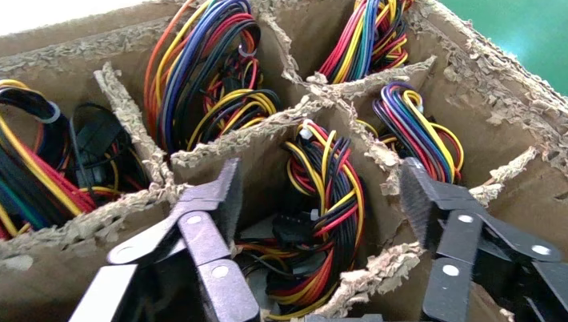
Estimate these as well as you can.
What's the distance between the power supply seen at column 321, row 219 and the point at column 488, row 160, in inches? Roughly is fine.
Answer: 4in
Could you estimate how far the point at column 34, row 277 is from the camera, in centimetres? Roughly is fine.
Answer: 13cm
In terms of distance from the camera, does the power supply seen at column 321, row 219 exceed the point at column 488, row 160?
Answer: no
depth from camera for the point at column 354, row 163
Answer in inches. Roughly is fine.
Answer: 7in
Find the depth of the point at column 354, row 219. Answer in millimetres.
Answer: 163mm
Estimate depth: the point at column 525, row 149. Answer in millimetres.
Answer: 183mm
